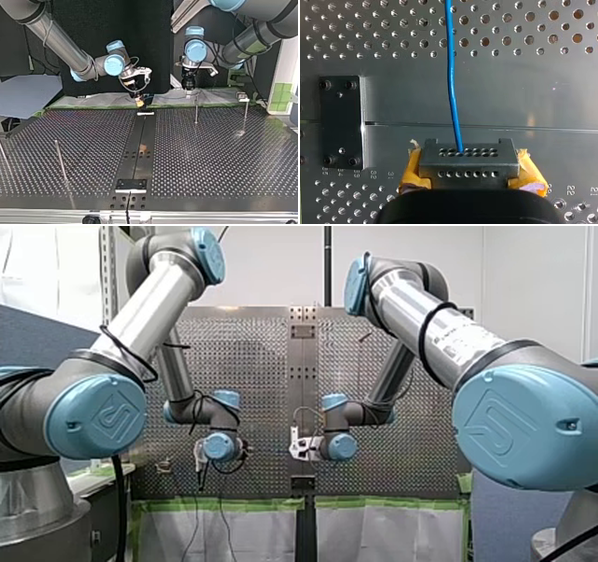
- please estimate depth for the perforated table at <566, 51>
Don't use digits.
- two hundred forty-three millimetres
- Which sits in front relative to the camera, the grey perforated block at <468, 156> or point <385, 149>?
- the grey perforated block at <468, 156>
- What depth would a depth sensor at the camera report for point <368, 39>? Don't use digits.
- two hundred ninety-three millimetres
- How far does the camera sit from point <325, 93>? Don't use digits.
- three hundred eight millimetres
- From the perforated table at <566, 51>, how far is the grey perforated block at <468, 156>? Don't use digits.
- one hundred seventy-one millimetres
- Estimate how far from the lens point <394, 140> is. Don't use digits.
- two hundred ninety-five millimetres
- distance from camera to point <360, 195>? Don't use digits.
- three hundred twelve millimetres
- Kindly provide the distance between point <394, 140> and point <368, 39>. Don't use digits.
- one hundred six millimetres
